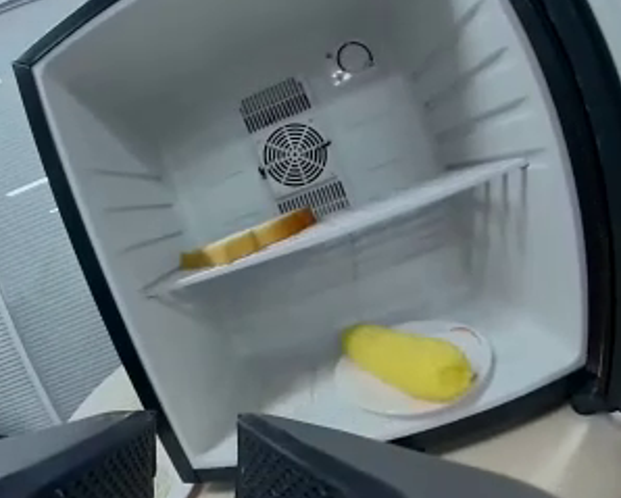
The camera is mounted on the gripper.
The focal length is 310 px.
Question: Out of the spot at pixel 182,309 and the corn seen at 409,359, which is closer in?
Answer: The corn seen at 409,359.

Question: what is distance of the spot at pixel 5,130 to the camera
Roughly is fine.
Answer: 84 centimetres.

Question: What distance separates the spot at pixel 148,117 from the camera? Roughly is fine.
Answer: 34 centimetres.

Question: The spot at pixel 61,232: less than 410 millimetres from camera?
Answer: Nope.

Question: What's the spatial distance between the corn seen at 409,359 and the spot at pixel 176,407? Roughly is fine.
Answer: 21 centimetres.

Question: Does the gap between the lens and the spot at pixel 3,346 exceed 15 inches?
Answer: Yep.

